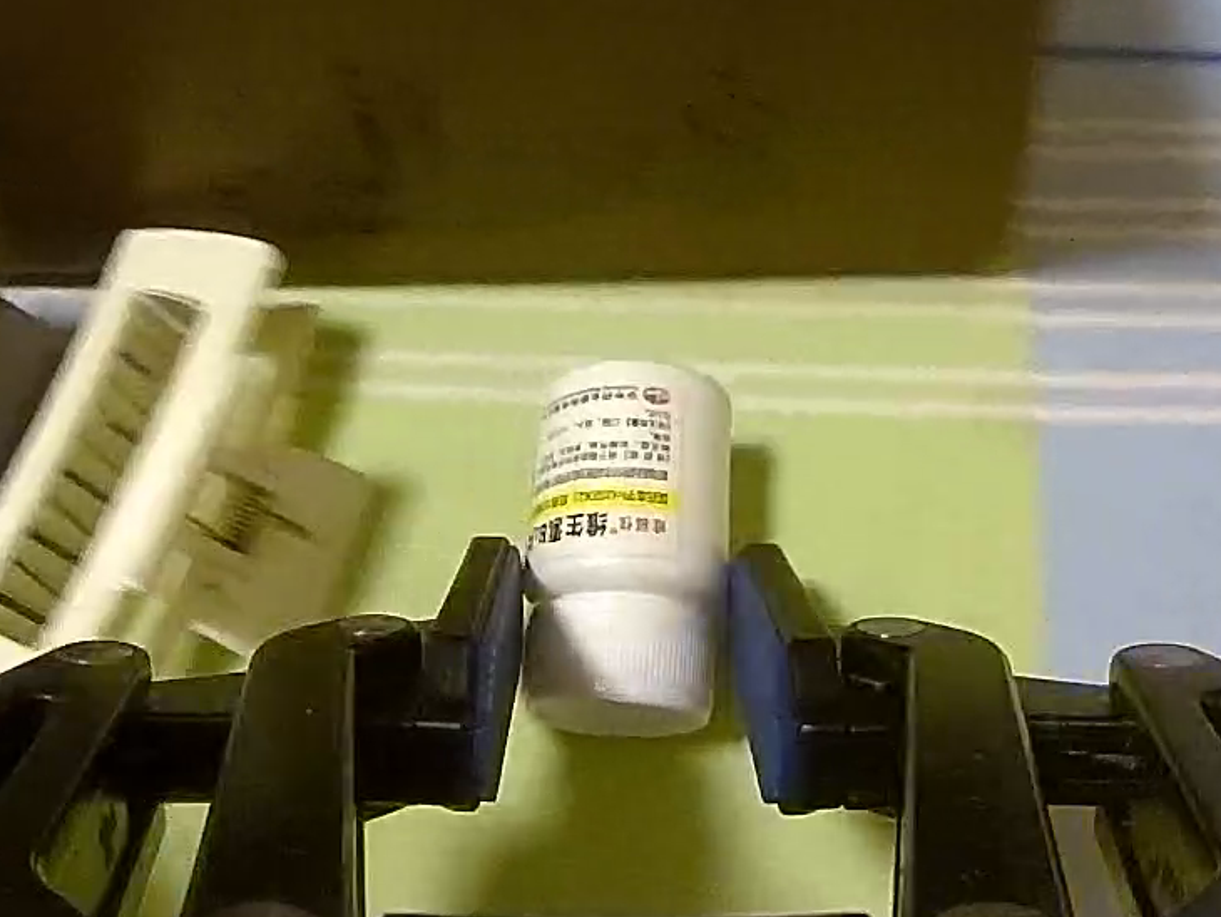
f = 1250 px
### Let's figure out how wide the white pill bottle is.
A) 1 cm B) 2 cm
B

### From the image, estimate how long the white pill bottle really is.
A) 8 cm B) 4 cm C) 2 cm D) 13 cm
B

